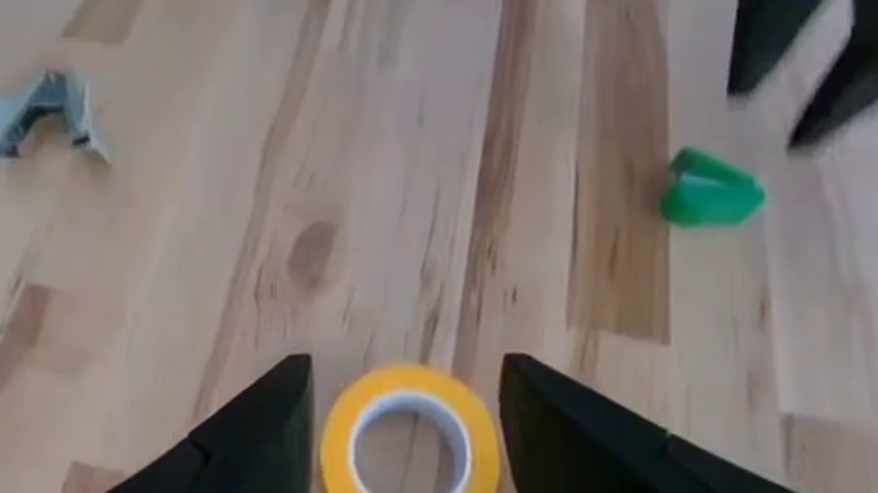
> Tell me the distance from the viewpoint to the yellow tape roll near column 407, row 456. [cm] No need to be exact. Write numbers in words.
Twenty-four centimetres
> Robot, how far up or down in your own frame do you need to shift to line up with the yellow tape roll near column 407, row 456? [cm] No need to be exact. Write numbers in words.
Down by ten centimetres
